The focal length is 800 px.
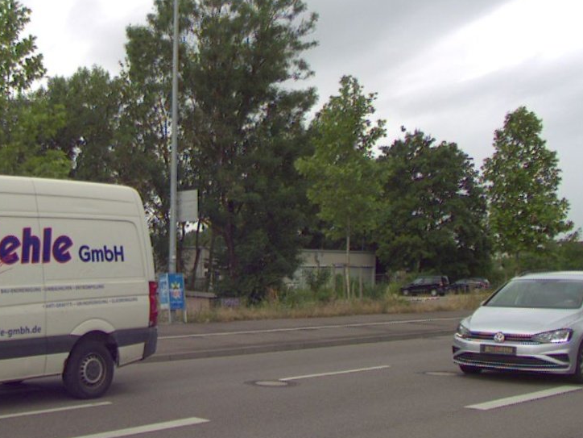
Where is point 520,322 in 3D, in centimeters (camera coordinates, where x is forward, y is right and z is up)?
(1236, 316, -144)

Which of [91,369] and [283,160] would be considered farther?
[283,160]

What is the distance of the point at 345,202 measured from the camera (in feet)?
91.7

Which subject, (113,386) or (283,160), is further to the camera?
(283,160)

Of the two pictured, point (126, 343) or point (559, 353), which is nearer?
point (126, 343)

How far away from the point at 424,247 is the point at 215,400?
71328 mm

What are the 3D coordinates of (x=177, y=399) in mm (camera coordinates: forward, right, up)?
(9368, -1338, -2061)

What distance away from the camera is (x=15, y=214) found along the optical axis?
872 cm

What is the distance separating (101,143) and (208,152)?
226 inches

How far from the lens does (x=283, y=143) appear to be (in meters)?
41.8

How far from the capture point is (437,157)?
82.6 m

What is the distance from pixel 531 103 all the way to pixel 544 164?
2.68 meters

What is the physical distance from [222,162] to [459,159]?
153 feet

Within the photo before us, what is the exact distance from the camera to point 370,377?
11.9 m

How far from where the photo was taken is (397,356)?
15.4 metres

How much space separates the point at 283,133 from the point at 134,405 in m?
34.8

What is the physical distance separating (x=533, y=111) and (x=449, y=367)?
26680 millimetres

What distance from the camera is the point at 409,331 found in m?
20.7

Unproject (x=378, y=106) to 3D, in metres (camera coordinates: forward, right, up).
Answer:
(28.39, 2.74, 3.60)

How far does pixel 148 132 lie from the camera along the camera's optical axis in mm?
44926

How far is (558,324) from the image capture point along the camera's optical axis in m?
12.2

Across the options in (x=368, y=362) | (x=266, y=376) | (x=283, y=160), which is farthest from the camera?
(x=283, y=160)

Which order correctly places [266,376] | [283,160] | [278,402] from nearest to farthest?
[278,402]
[266,376]
[283,160]
